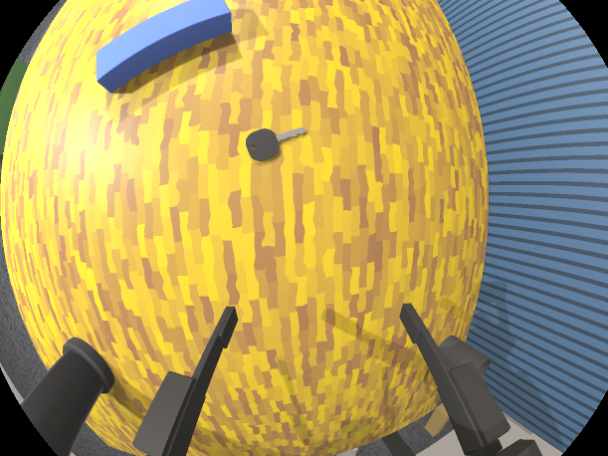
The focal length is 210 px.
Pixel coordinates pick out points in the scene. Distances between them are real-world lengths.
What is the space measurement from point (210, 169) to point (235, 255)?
7.8 cm

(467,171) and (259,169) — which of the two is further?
(467,171)

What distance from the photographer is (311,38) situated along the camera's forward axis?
0.555 ft

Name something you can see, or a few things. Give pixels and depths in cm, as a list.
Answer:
- key [268,142]: 17.2 cm
- mug [463,354]: 22.2 cm
- block [168,45]: 12.0 cm

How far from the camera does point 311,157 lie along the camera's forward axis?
186 mm

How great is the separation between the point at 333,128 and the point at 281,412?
0.357 meters

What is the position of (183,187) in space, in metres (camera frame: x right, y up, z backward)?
(-0.105, 0.035, -0.162)

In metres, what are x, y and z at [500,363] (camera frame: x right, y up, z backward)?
(0.502, -0.351, -0.288)

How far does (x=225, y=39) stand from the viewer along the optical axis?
0.148 metres

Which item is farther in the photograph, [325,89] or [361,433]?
[361,433]

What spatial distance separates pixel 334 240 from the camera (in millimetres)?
200

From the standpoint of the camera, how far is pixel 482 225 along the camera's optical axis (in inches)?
10.34

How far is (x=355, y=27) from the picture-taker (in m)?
0.178

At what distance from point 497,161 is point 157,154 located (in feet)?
2.053

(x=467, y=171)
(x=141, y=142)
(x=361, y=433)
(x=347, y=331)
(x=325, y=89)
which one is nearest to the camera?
(x=141, y=142)

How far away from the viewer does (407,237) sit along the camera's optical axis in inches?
8.71

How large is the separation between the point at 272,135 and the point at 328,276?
0.142 m

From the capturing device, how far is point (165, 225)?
161mm
